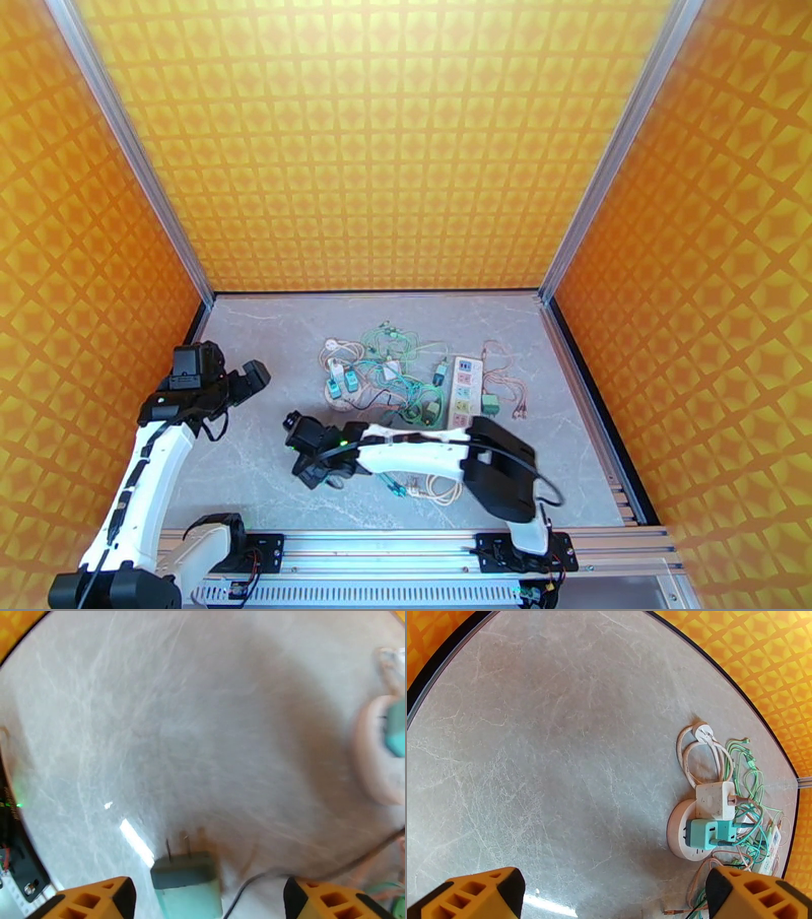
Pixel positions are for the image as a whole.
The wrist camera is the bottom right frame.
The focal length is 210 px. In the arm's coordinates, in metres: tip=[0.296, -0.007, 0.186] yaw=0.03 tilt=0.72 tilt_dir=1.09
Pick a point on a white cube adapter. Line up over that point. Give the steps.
White cube adapter: at (715, 800)
Spot straight below the gripper: (555, 829)
Error right in the image ~ 0.201 m
Error up in the image ~ 0.036 m
Image right, in the arm's axes = (cos(yaw), sin(yaw)) = (cos(0.03), sin(0.03)) = (1.000, 0.030)
Image up, in the arm's axes = (-sin(yaw), cos(yaw)) = (-0.030, 1.000)
Move = error right * image right + error up * image up = 0.201 * (1.000, 0.030) + 0.036 * (-0.030, 1.000) = (0.200, 0.042) m
New position = tip + move = (0.296, -0.007) + (0.200, 0.042) = (0.496, 0.035) m
Distance to move = sqrt(0.200**2 + 0.042**2) = 0.204 m
Lined up already (within 0.02 m)? 0.204 >= 0.02, so no
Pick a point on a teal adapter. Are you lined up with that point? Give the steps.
Teal adapter: at (705, 834)
Spot straight below the gripper: (555, 829)
Error right in the image ~ 0.184 m
Error up in the image ~ -0.011 m
Image right, in the arm's axes = (cos(yaw), sin(yaw)) = (cos(0.03), sin(0.03)) = (1.000, 0.030)
Image up, in the arm's axes = (-sin(yaw), cos(yaw)) = (-0.030, 1.000)
Move = error right * image right + error up * image up = 0.184 * (1.000, 0.030) + (-0.011) * (-0.030, 1.000) = (0.184, -0.005) m
New position = tip + move = (0.296, -0.007) + (0.184, -0.005) = (0.480, -0.012) m
Distance to move = sqrt(0.184**2 + (-0.005)**2) = 0.184 m
Lined up (within 0.02 m)? 0.184 >= 0.02, so no
